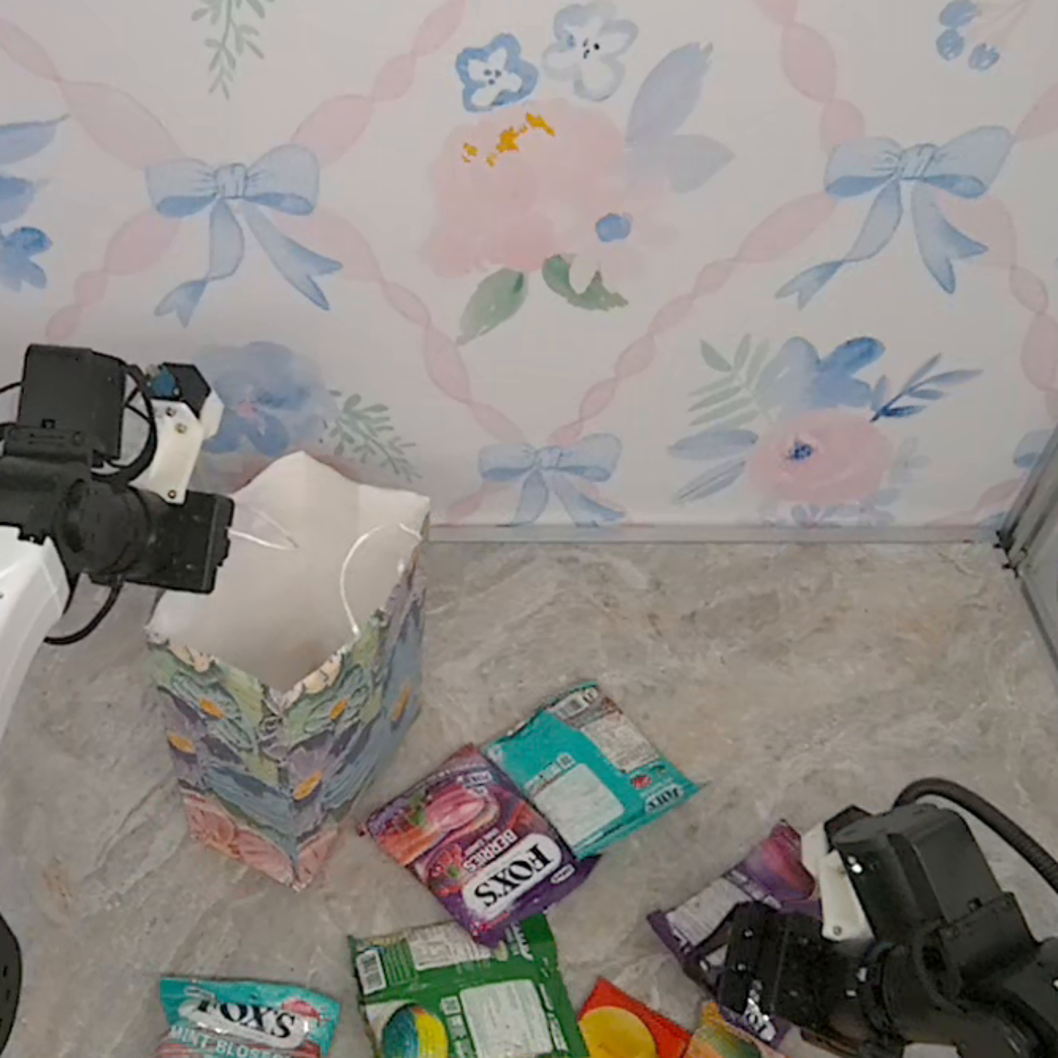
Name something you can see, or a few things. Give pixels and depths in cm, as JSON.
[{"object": "teal mint candy bag", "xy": [589, 765], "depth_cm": 102.5}, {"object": "pink berry candy bag", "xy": [465, 835], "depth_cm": 97.6}, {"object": "green lime candy bag", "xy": [440, 1001], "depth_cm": 87.8}]
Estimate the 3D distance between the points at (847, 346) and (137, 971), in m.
0.842
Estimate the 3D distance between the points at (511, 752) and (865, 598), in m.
0.422
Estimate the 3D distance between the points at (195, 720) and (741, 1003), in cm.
40.2
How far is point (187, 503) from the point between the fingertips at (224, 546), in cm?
10.5
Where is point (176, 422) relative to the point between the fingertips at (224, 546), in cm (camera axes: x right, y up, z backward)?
-1.9, 7.4, 9.2
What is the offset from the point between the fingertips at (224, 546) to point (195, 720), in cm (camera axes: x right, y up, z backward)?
-1.4, -12.7, 4.7
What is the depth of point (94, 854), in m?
0.997
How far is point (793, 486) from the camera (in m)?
1.232
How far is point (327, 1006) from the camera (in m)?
0.893
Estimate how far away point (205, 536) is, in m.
0.769
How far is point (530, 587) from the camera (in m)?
1.195
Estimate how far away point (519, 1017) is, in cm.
87.5
